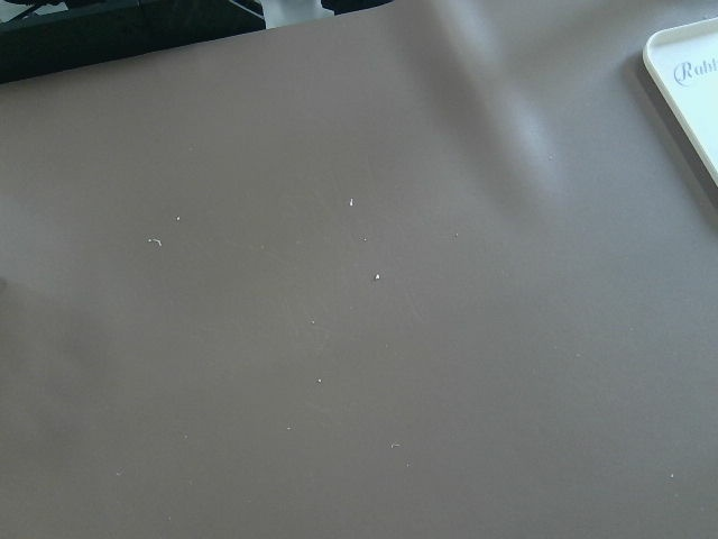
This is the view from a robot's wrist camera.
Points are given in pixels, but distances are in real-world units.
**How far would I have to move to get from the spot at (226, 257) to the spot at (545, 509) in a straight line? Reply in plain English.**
Approximately 0.314 m.

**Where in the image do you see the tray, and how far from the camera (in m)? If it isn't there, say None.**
(690, 91), 0.519 m

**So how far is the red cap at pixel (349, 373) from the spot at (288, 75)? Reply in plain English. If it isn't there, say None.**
None

